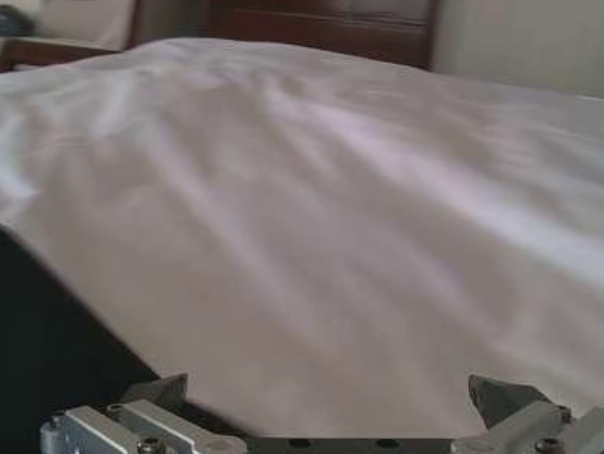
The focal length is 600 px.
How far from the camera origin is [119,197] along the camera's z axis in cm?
44.0

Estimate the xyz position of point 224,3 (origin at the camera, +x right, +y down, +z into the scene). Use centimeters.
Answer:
(-37.3, -107.5, 291.0)

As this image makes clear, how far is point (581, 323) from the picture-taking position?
0.33 m

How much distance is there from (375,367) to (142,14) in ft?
9.17

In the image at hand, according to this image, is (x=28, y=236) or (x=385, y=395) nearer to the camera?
(x=385, y=395)

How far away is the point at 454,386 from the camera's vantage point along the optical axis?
276 mm

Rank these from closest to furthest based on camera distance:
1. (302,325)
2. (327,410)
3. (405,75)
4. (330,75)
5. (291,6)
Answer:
(327,410), (302,325), (330,75), (405,75), (291,6)

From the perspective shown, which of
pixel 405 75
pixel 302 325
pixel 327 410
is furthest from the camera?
pixel 405 75

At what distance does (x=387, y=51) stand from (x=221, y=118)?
2.27 m

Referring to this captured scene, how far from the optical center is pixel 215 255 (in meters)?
0.37

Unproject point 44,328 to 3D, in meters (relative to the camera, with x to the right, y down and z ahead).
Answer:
(-0.112, 0.044, 0.257)

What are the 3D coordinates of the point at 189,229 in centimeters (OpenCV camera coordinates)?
(-7.5, 0.2, 40.0)

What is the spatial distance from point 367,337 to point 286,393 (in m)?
0.06

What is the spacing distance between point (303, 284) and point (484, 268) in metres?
0.12

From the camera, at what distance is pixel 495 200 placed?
1.539ft

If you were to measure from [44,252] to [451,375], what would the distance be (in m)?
0.24

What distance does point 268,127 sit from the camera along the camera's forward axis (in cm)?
68.2

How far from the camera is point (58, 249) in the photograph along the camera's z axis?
35.6 centimetres

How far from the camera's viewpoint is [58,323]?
0.852 feet

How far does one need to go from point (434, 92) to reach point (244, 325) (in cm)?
78.6

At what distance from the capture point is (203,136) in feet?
2.00

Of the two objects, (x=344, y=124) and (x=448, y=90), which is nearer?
(x=344, y=124)

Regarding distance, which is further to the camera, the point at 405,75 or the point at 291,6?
the point at 291,6
